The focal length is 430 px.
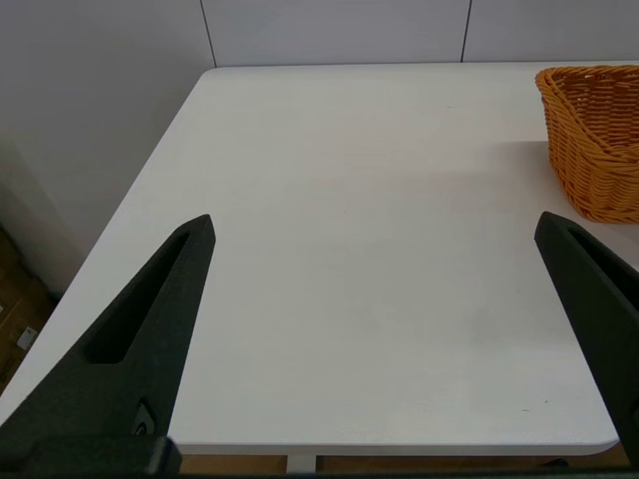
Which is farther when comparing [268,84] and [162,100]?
[162,100]

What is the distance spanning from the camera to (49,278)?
126.6 cm

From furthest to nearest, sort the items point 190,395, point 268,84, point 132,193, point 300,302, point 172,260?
point 268,84, point 132,193, point 300,302, point 190,395, point 172,260

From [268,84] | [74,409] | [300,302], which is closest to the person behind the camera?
[74,409]

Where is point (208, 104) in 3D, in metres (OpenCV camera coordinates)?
(-0.153, -0.187, 0.607)

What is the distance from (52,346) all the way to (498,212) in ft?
1.31

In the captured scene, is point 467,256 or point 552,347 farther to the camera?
point 467,256

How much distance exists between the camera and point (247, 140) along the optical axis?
532 mm

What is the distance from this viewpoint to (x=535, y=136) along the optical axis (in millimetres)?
513

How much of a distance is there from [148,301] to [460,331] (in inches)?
10.73

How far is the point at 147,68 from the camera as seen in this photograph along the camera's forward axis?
0.71m

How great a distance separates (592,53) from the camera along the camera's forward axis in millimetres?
654

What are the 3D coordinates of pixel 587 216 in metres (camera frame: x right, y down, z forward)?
(0.261, -0.023, 0.399)

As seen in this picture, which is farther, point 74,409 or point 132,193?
point 132,193

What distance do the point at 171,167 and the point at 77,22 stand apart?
0.36m

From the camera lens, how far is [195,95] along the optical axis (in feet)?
2.05

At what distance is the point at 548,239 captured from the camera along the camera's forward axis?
0.375 feet

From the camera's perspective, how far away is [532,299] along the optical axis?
1.095 feet

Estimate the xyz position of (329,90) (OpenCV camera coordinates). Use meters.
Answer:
(0.016, -0.216, 0.624)

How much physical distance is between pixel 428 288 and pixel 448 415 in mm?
108

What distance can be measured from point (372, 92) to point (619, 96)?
1.006ft

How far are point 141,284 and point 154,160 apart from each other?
456 millimetres

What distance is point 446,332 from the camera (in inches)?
12.48
